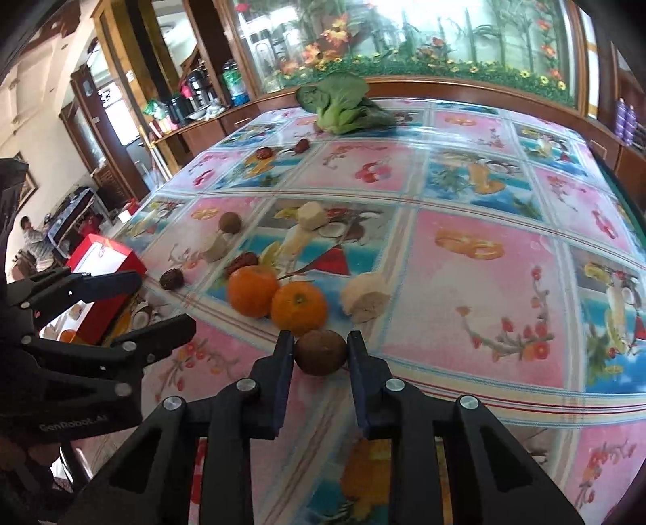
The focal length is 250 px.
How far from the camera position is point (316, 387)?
0.408 feet

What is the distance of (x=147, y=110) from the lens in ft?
4.03

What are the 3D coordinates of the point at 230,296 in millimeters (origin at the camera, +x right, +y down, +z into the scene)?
(-57, 15, 152)

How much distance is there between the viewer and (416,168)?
238 mm

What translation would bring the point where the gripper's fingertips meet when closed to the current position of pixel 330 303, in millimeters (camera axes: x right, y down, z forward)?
(5, -18, 29)

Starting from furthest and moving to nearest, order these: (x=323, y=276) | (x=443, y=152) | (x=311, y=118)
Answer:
1. (x=311, y=118)
2. (x=443, y=152)
3. (x=323, y=276)

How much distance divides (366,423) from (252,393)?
0.04m

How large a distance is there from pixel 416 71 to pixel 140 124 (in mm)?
2058

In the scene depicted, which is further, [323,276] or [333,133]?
[333,133]

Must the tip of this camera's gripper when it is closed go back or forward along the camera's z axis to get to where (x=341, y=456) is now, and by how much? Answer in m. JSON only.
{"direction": "back", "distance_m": 0.032}

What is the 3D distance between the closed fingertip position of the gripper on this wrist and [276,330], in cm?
3.8

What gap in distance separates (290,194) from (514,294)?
0.23 metres

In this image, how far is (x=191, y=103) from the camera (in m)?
1.26

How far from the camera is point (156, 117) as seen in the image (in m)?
1.32

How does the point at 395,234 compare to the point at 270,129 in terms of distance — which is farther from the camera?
the point at 270,129

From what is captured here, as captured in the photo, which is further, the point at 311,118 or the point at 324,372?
the point at 311,118

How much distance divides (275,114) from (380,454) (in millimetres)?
672

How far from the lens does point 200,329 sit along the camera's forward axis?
16.7 centimetres

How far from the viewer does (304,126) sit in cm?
42.2

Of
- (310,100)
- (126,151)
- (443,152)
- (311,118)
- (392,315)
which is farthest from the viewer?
(126,151)

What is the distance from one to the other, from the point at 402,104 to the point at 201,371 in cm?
50.8

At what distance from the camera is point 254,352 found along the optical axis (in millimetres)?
146

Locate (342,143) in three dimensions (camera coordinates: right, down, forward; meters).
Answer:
(0.031, -0.185, 0.321)

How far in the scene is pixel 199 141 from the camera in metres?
1.35

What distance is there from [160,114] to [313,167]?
187.8 cm

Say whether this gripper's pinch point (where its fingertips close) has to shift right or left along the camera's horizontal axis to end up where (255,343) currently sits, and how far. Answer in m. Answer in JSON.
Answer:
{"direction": "left", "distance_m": 0.042}

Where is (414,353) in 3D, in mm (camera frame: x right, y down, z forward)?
(51, 44, 124)
